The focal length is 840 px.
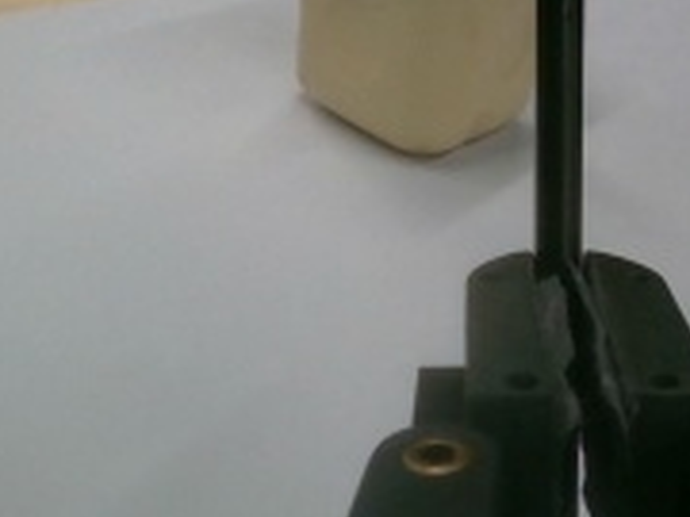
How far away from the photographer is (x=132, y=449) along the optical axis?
8.17 inches

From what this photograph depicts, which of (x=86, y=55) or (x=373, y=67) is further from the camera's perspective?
(x=86, y=55)

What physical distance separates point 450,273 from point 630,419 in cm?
20.1

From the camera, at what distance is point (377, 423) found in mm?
219

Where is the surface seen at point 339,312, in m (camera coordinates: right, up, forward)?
(-0.001, -0.016, 0.253)

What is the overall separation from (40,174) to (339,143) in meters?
0.106

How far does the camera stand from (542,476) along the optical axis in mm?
77

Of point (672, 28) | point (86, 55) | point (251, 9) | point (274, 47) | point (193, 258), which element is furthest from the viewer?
point (672, 28)

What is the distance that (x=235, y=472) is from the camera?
0.204 meters

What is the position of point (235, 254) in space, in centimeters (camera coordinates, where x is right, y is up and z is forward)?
(-3.3, 0.1, 27.1)

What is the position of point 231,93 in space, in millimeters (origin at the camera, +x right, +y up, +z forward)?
(-45, 67, 354)

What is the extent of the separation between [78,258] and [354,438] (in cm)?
10.4

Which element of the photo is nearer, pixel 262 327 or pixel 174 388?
pixel 174 388

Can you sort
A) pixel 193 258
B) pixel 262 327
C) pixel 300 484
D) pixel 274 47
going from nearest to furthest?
pixel 300 484 → pixel 262 327 → pixel 193 258 → pixel 274 47

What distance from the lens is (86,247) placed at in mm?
267

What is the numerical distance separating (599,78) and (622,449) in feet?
1.239

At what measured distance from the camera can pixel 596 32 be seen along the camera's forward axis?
1.530ft

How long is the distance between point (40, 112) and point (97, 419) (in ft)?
0.505

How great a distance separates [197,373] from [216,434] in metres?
0.022

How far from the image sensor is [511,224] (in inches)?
11.89

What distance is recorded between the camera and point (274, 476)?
8.03 inches

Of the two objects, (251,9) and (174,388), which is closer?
(174,388)

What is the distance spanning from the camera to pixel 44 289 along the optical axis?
25.0 centimetres
